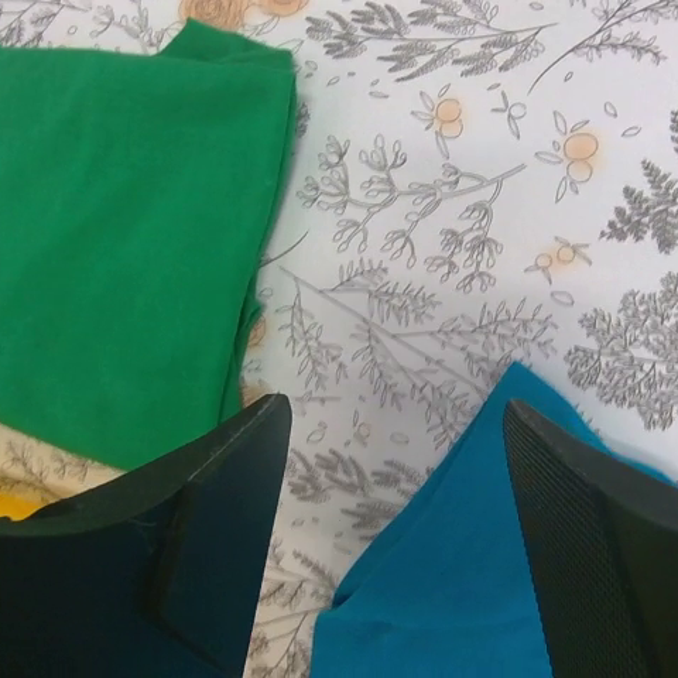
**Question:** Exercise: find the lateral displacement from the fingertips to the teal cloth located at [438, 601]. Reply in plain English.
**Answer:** I'd say 0.019 m right.

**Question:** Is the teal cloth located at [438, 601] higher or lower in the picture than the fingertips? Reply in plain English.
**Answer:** The teal cloth located at [438, 601] is lower in the picture.

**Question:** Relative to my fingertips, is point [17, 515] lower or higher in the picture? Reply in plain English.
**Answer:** In the picture, point [17, 515] appears lower than the fingertips.

